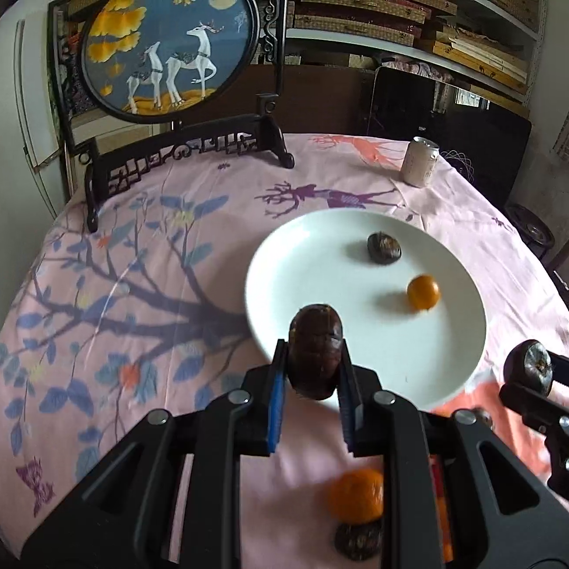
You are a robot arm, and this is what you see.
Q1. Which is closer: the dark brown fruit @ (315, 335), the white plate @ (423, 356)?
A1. The dark brown fruit is nearer the lens.

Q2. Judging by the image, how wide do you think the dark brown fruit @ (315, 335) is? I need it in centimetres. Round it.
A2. That'd be about 2 centimetres.

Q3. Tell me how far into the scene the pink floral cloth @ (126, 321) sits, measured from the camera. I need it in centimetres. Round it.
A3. 24 centimetres.

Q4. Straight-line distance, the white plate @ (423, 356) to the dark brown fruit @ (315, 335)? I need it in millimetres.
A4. Roughly 185 millimetres.

